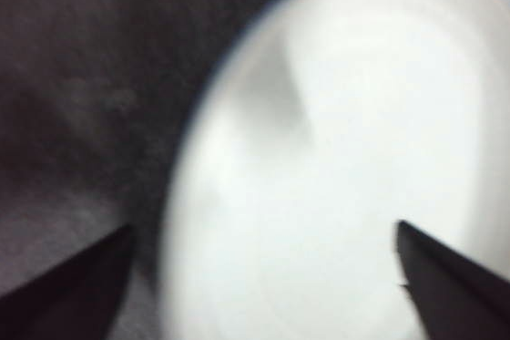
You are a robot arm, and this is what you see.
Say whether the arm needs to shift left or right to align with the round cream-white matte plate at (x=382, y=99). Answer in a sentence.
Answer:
Compared with the jaws, the round cream-white matte plate at (x=382, y=99) is off to the right.
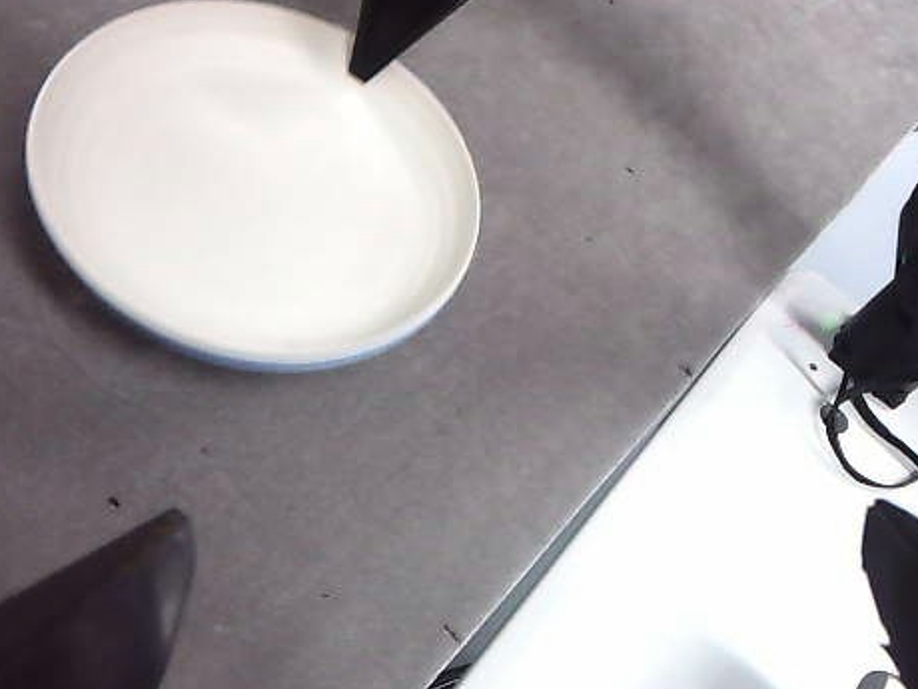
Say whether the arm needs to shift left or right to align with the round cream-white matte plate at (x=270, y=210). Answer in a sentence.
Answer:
Compared with the jaws, the round cream-white matte plate at (x=270, y=210) is off to the left.
